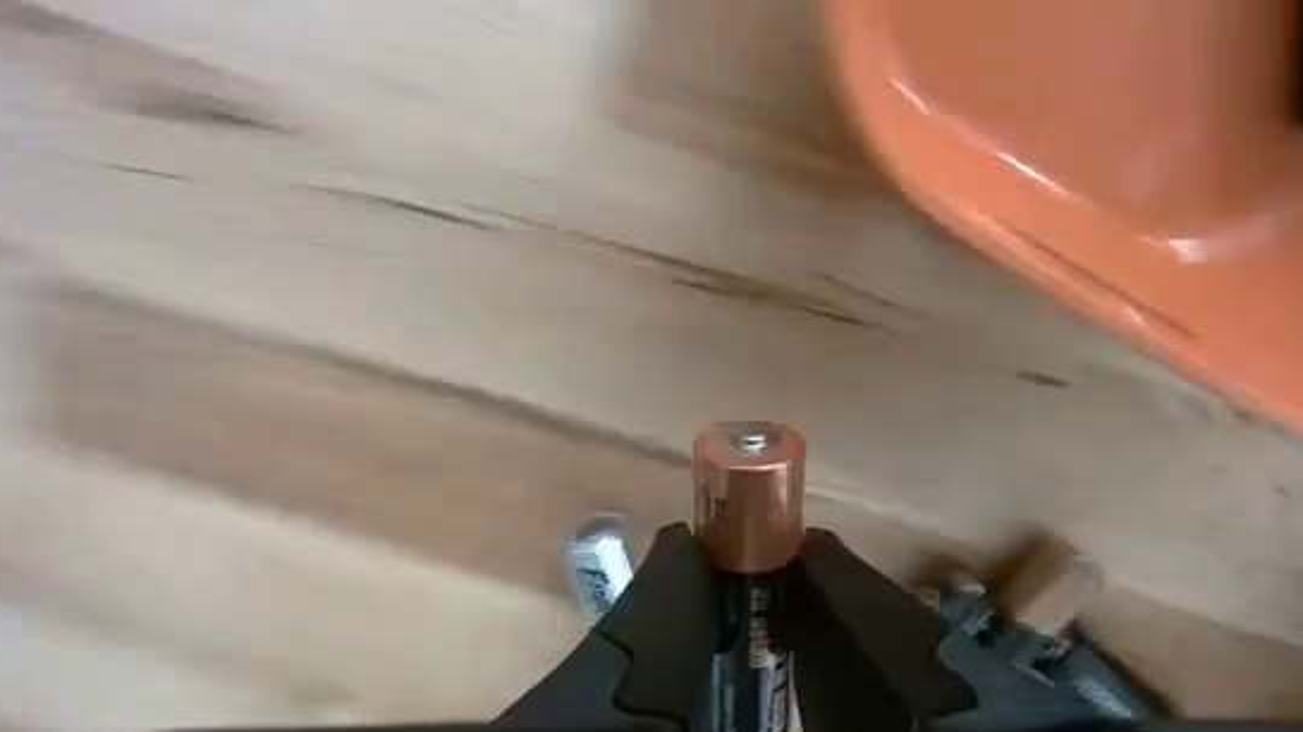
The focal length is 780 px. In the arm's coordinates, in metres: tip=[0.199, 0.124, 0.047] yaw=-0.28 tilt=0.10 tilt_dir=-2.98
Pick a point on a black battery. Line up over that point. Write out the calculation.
Black battery: pixel (754, 680)
Where the gripper would land: (763, 563)
Error right in the picture ≈ 0.000 m
Error up in the picture ≈ -0.006 m
Picture right, in the arm's axes = (cos(yaw), sin(yaw)) = (cos(-0.28), sin(-0.28)) = (0.961, -0.276)
Picture up, in the arm's axes = (-sin(yaw), cos(yaw)) = (0.276, 0.961)
Move = error right × picture right + error up × picture up = 0.000 × (0.961, -0.276) + (-0.006) × (0.276, 0.961) = (-0.002, -0.006) m
New position = tip + move = (0.199, 0.124) + (-0.002, -0.006) = (0.197, 0.118) m
Length of the move = √((-0.002)² + (-0.006)²) = 0.006 m
Lined up already (within 0.02 m)? 0.006 < 0.02, so yes
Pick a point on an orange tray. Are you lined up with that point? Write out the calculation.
Orange tray: pixel (1079, 123)
Where the gripper would land: (763, 563)
Error right in the picture ≈ 0.053 m
Error up in the picture ≈ 0.057 m
Picture right, in the arm's axes = (cos(yaw), sin(yaw)) = (cos(-0.28), sin(-0.28)) = (0.961, -0.276)
Picture up, in the arm's axes = (-sin(yaw), cos(yaw)) = (0.276, 0.961)
Move = error right × picture right + error up × picture up = 0.053 × (0.961, -0.276) + 0.057 × (0.276, 0.961) = (0.067, 0.040) m
New position = tip + move = (0.199, 0.124) + (0.067, 0.040) = (0.266, 0.164) m
Length of the move = √(0.067² + 0.040²) = 0.078 m
Lined up (within 0.02 m)? 0.078 ≥ 0.02, so no
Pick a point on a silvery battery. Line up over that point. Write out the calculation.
Silvery battery: pixel (601, 565)
Where the gripper would land: (763, 563)
Error right in the picture ≈ -0.034 m
Error up in the picture ≈ -0.034 m
Picture right, in the arm's axes = (cos(yaw), sin(yaw)) = (cos(-0.28), sin(-0.28)) = (0.961, -0.276)
Picture up, in the arm's axes = (-sin(yaw), cos(yaw)) = (0.276, 0.961)
Move = error right × picture right + error up × picture up = -0.034 × (0.961, -0.276) + (-0.034) × (0.276, 0.961) = (-0.042, -0.023) m
New position = tip + move = (0.199, 0.124) + (-0.042, -0.023) = (0.157, 0.101) m
Length of the move = √((-0.042)² + (-0.023)²) = 0.048 m
Lined up already (within 0.02 m)? 0.048 ≥ 0.02, so no
